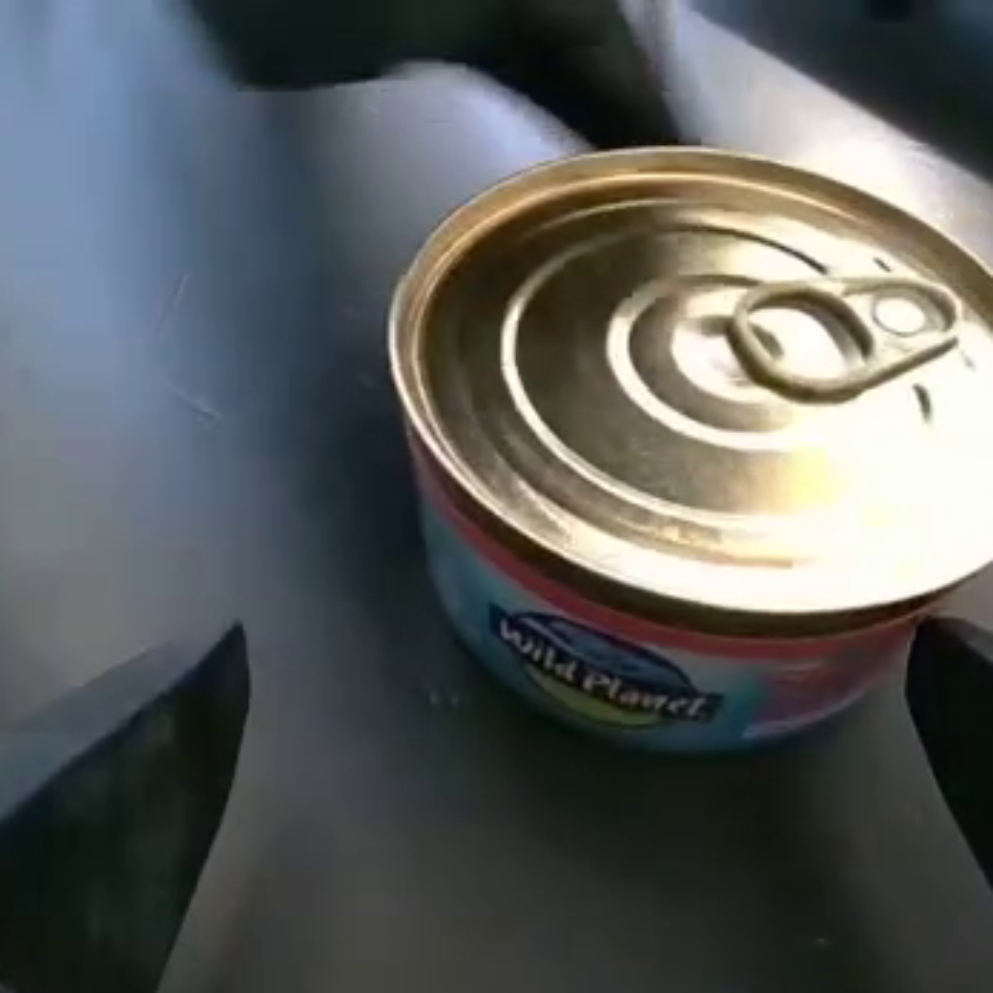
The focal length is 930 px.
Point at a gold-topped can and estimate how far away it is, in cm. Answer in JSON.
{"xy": [734, 430], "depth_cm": 10.7}
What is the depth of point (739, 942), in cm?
11.7
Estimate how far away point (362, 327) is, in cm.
18.5
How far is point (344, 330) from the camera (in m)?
0.18
